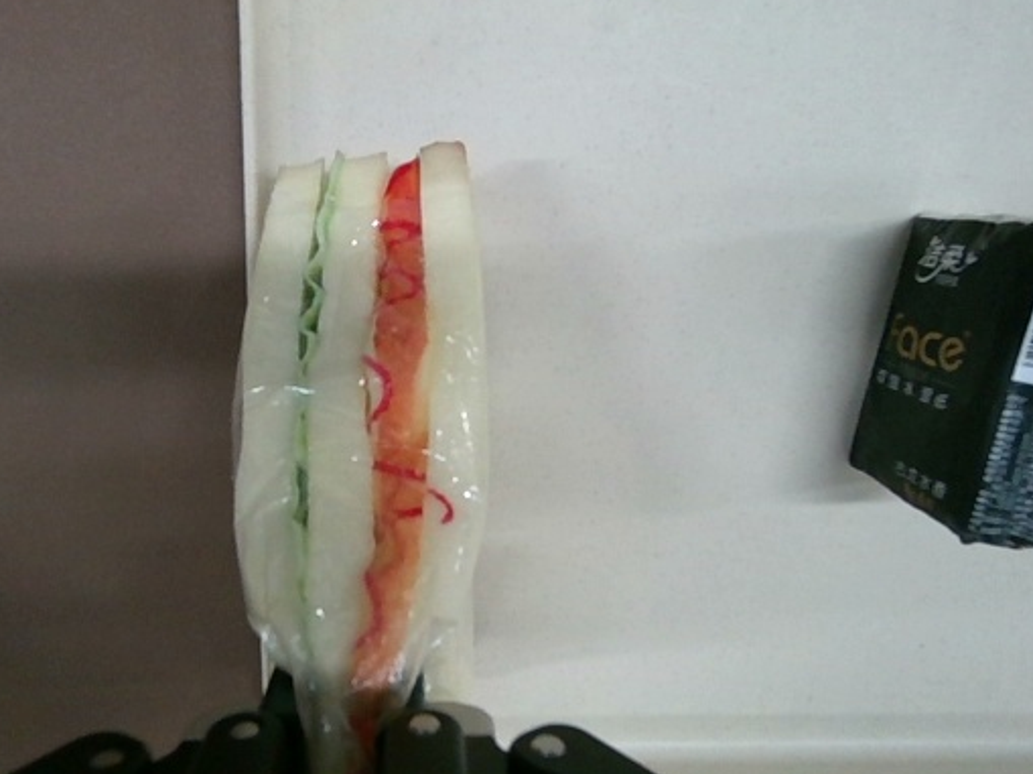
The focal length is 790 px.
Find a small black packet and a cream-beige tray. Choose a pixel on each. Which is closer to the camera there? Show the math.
Small black packet: pixel (983, 378), depth: about 18.8 cm
Cream-beige tray: pixel (719, 165), depth: about 21.7 cm
Compare the depths: 18.8 < 21.7
Closer to the camera: small black packet
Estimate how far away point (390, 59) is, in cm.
20.8
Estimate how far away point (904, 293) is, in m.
0.219
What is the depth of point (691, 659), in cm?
24.6
